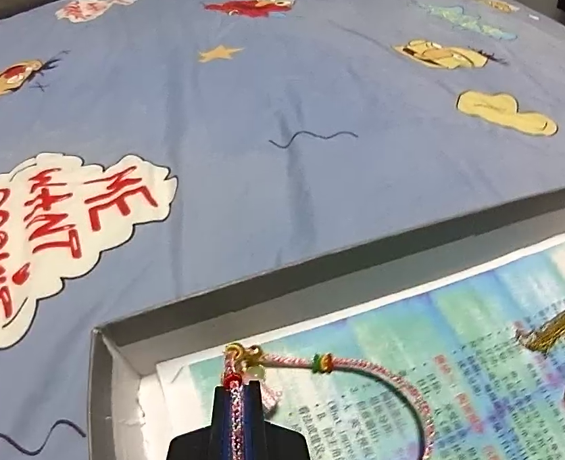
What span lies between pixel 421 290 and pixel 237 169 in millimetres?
126

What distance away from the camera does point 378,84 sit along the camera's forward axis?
339 mm

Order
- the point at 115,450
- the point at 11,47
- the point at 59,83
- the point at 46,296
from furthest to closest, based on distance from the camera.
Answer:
the point at 11,47
the point at 59,83
the point at 46,296
the point at 115,450

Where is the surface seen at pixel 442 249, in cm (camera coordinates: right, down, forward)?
(6.8, 0.7, 16.8)

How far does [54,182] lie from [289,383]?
0.19 metres

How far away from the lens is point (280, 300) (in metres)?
0.15

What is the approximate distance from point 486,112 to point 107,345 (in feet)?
1.08

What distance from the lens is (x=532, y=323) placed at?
0.535 feet

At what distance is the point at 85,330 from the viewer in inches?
6.18

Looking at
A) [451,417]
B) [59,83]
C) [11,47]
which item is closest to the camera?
[451,417]

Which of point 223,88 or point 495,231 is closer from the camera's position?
point 495,231

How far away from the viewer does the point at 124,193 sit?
0.23 meters

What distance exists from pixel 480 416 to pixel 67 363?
6.48 inches

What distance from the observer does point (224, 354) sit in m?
0.15

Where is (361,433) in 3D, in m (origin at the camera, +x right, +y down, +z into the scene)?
(0.029, 0.069, 0.131)

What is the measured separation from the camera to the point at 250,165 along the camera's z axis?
0.24 metres

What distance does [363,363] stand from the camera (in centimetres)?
15.0

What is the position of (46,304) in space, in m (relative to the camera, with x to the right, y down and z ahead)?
(-0.107, 0.031, 0.165)

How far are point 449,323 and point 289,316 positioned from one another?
0.229ft

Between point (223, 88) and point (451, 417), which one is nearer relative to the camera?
point (451, 417)

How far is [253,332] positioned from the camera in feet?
0.50

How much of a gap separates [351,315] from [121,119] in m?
0.23

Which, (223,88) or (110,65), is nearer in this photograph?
(223,88)
